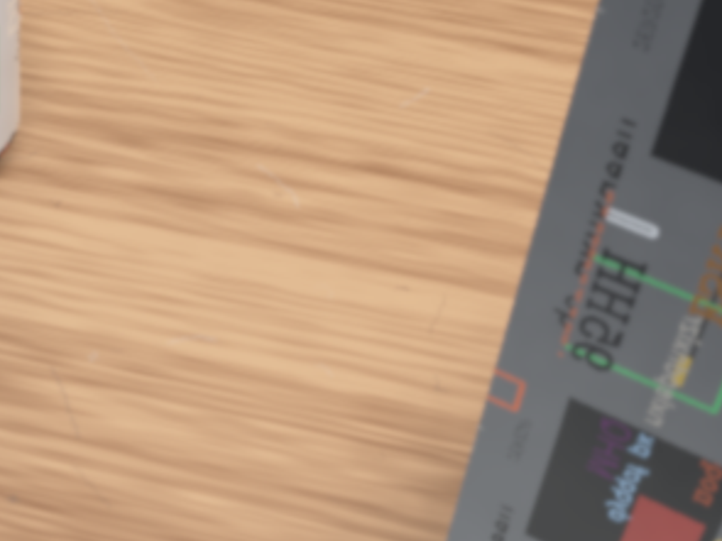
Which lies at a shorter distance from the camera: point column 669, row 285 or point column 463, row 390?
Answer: point column 669, row 285
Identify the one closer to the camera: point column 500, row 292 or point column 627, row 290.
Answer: point column 627, row 290
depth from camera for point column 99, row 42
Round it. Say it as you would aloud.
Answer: fifty-four centimetres
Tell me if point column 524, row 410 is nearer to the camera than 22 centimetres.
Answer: no
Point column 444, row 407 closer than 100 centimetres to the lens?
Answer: yes
